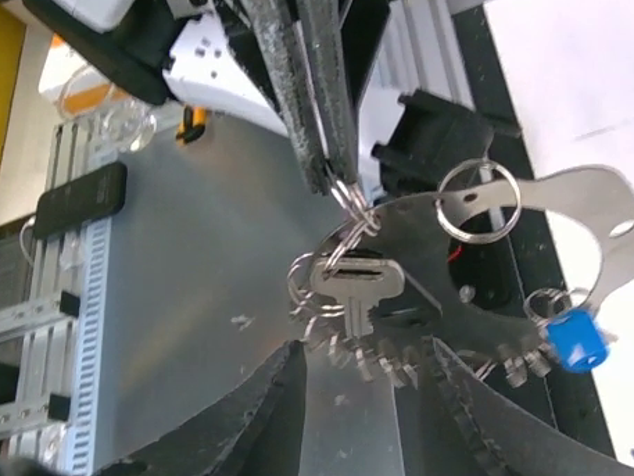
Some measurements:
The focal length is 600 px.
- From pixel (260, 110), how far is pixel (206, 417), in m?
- Roughly 0.418 metres
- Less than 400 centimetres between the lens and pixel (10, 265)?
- Yes
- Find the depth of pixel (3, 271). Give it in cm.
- Roughly 210.4 centimetres
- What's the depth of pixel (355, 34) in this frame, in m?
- Roughly 0.189 metres
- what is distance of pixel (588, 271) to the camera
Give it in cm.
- Roughly 48.5 centimetres
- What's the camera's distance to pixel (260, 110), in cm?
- Roughly 49.1 centimetres
